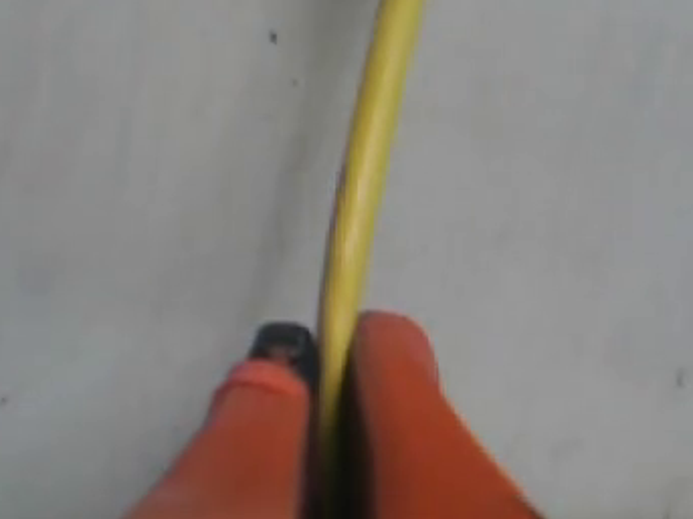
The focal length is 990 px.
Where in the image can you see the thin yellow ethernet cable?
(372, 132)

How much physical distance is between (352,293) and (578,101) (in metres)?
0.08

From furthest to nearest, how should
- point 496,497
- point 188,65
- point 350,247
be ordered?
1. point 188,65
2. point 350,247
3. point 496,497

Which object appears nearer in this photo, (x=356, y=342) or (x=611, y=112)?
(x=356, y=342)

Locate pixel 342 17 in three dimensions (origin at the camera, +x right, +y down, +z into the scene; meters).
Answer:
(-0.001, -0.037, 0.150)

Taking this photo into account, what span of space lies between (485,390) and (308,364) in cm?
8.8

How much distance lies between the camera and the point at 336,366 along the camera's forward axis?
0.11 meters

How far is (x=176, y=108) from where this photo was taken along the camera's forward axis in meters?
0.15

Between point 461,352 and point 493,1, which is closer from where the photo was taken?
point 493,1

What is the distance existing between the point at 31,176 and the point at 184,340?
3.7 cm

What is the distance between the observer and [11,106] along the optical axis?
14.2 centimetres

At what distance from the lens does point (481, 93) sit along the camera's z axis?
162 mm

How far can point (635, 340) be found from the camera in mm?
193

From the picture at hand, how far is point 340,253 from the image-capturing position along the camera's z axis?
0.354 ft

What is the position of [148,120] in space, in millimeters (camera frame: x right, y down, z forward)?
(-30, -21, 148)

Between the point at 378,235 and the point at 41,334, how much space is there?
56mm

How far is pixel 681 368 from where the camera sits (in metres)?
0.20

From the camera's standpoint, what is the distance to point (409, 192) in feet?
0.55
